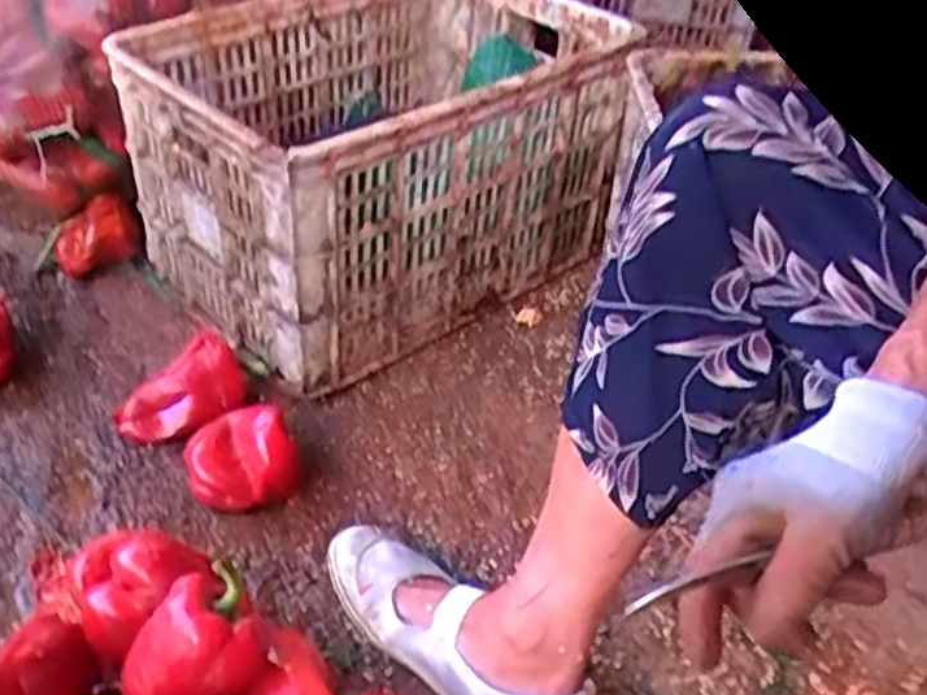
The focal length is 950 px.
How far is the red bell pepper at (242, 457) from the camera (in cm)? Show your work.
Endpoints: (189, 484), (296, 444)
Real span ≈ 10.8 cm
Span in pixels = √((296 - 189)² + (484 - 444)²) = 114 px
Depth = focal length · real span / span in pixels = 950 · 10.8 / 114 = 90.0 cm
